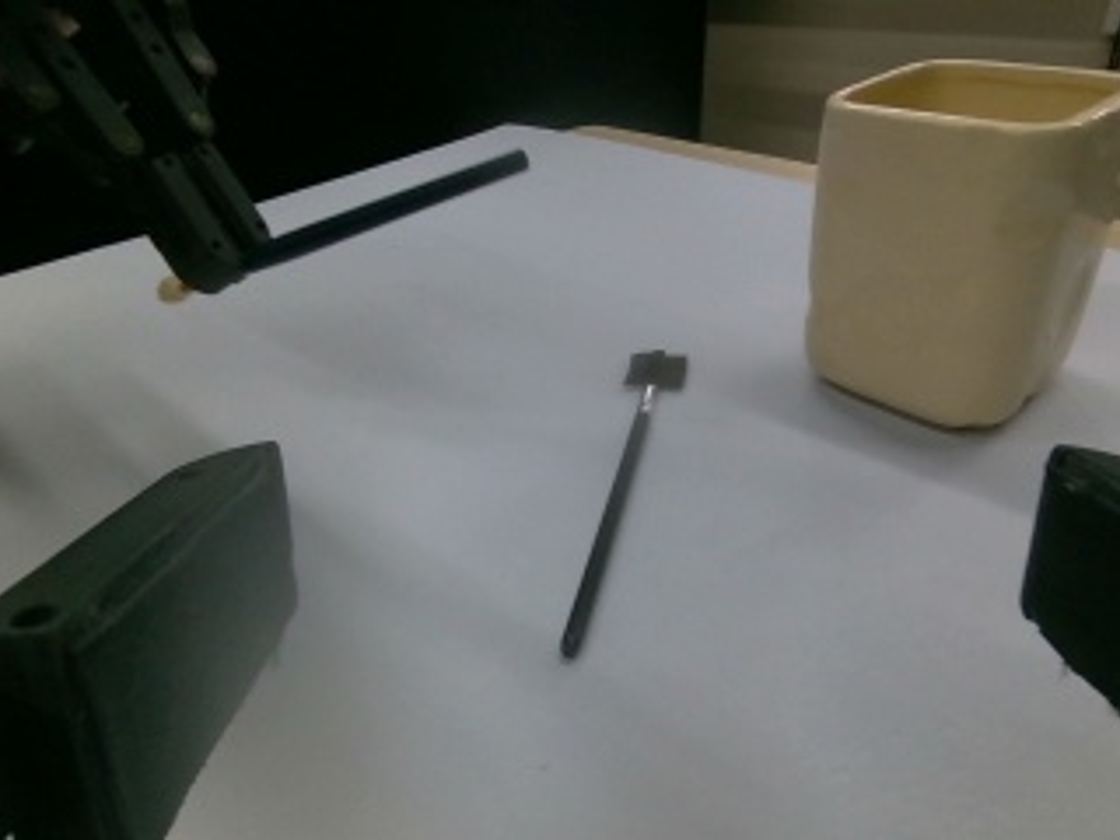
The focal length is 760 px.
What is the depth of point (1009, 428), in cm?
27.6
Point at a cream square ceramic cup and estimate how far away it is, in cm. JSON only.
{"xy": [978, 148], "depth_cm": 21.9}
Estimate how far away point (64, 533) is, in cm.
27.1
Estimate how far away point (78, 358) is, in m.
0.385
